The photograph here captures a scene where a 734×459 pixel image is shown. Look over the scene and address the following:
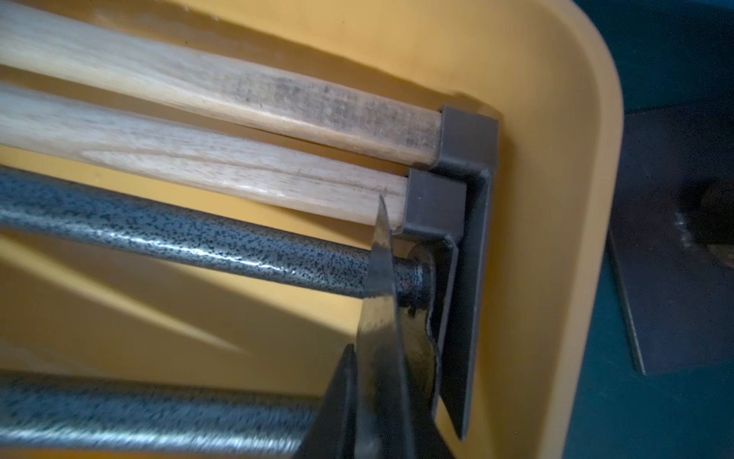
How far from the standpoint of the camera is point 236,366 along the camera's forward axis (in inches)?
5.76

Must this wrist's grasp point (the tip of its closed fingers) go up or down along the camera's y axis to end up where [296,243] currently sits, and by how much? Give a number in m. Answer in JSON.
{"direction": "up", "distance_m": 0.042}

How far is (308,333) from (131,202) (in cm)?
10.2

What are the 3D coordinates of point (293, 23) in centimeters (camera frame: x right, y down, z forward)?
(-3.8, -9.6, 13.4)

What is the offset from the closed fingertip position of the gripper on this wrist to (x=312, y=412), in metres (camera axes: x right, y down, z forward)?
(-0.028, 0.024, 0.014)

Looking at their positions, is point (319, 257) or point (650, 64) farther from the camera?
point (650, 64)

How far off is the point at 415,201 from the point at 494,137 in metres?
0.047

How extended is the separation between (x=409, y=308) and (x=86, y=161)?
14.8 cm

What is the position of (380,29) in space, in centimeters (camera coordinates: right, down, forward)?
(0.7, -8.7, 12.5)

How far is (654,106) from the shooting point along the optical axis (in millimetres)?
163

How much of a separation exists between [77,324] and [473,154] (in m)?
0.233

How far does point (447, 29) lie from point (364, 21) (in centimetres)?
4.0

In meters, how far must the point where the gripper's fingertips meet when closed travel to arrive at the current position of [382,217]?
0.053

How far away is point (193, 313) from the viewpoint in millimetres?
148

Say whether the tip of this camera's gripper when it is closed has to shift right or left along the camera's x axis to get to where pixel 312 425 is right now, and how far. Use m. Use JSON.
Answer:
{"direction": "left", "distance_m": 0.019}

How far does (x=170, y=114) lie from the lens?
0.391 feet

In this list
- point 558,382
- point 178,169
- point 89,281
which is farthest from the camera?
point 89,281

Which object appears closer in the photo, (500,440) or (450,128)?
(500,440)

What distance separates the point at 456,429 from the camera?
0.093 meters

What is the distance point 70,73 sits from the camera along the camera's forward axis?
10.6cm

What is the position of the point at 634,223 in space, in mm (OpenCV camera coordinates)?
(162, 1, 155)

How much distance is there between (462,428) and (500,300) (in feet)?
0.153

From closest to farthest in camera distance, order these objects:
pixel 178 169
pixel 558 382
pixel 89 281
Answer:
pixel 558 382 < pixel 178 169 < pixel 89 281

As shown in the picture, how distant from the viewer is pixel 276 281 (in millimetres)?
110

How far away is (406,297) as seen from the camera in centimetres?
11.2

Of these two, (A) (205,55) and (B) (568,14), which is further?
(A) (205,55)

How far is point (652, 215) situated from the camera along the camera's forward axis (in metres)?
0.155
